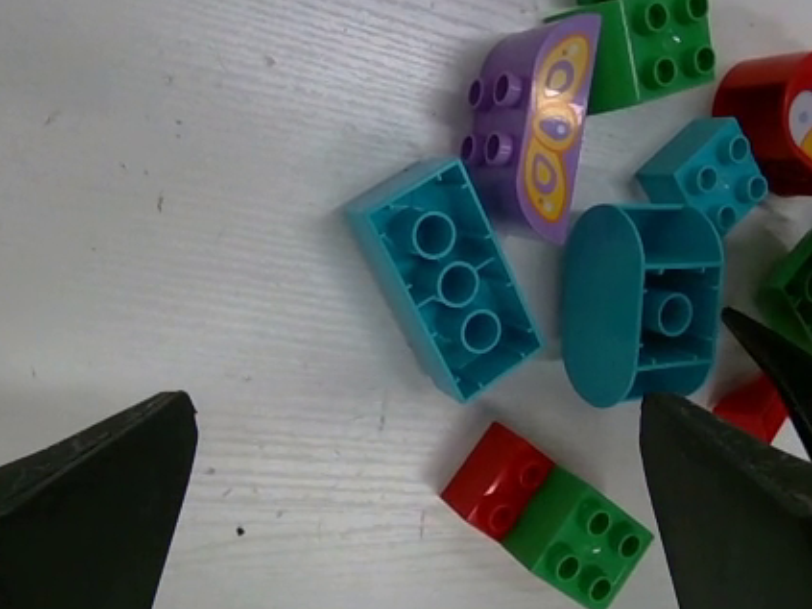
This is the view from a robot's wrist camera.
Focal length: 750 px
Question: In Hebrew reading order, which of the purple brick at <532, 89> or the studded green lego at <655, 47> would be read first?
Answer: the studded green lego

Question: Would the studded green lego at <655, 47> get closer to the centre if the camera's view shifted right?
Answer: yes

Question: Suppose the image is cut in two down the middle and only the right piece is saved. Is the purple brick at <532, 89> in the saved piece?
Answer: yes

